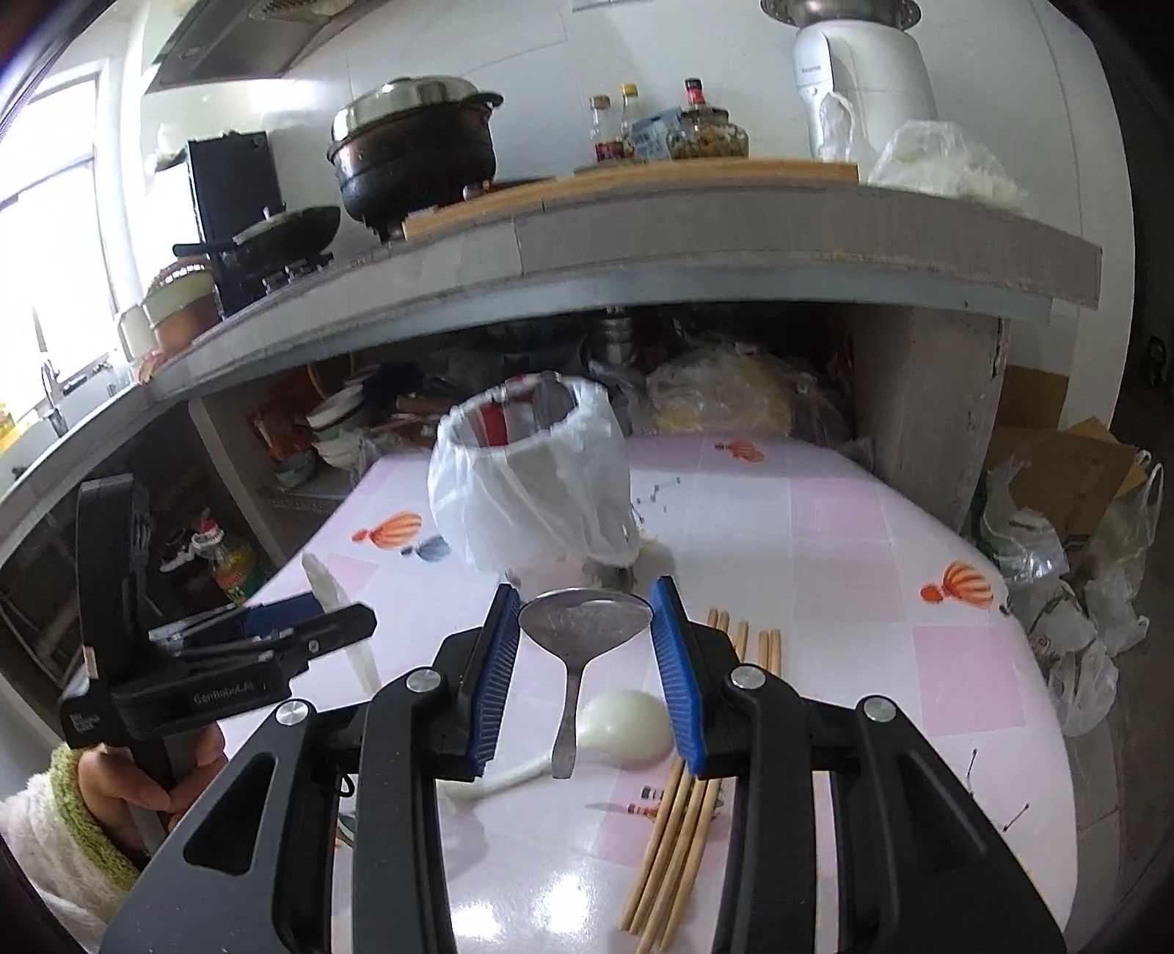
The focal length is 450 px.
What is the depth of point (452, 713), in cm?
7.4
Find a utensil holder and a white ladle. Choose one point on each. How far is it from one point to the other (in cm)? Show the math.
Utensil holder: at (533, 488), depth ≈ 26.5 cm
White ladle: at (624, 727), depth ≈ 24.9 cm
Offset in the image plane ≈ 15.8 cm
Depth offset = 26.5 − 24.9 = 1.6 cm
Straight-line distance = √(offset in the image plane² + depth offset²) = √(15.8² + 1.6²) = 15.9 cm
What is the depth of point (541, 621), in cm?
12.0
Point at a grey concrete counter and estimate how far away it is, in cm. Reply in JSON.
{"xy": [660, 227], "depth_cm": 32.7}
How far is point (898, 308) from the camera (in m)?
0.362
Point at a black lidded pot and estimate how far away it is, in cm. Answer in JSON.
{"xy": [414, 158], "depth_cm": 50.2}
